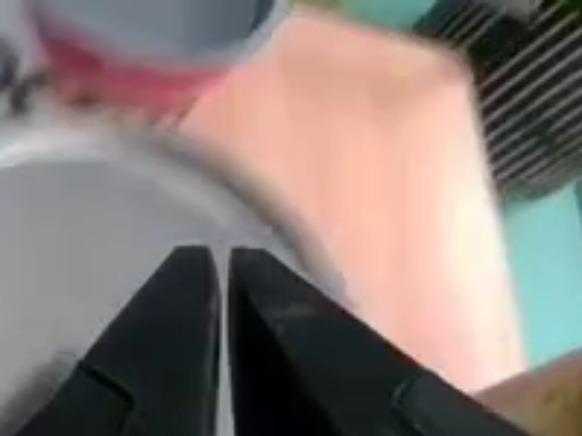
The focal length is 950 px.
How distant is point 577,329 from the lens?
53.3 centimetres

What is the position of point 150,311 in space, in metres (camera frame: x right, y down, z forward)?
(-0.013, 0.008, 0.087)

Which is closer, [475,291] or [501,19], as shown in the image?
[475,291]

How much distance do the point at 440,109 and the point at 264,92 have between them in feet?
0.220

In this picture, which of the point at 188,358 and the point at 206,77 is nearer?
the point at 188,358

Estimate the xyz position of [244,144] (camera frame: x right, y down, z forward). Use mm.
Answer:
(-14, -21, 269)

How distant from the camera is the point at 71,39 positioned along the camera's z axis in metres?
0.151

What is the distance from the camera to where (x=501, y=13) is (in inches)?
18.81

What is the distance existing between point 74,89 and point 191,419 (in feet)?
0.341

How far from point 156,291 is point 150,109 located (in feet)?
0.269

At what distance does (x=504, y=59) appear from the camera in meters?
0.486

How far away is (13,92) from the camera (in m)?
0.165

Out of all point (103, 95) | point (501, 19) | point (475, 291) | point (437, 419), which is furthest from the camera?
point (501, 19)

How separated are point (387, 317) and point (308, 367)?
19.5 centimetres

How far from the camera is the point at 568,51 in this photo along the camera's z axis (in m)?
0.463

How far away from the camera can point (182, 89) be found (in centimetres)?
16.6

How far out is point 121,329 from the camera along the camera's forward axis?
8.3 cm

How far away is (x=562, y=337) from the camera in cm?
52.3

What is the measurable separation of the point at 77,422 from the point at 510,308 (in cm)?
24.3

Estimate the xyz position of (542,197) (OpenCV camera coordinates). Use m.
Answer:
(0.139, -0.013, 0.564)

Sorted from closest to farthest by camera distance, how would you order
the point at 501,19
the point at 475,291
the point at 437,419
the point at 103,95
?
the point at 437,419 → the point at 103,95 → the point at 475,291 → the point at 501,19

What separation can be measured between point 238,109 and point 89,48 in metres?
0.122

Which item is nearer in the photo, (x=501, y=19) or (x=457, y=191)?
(x=457, y=191)
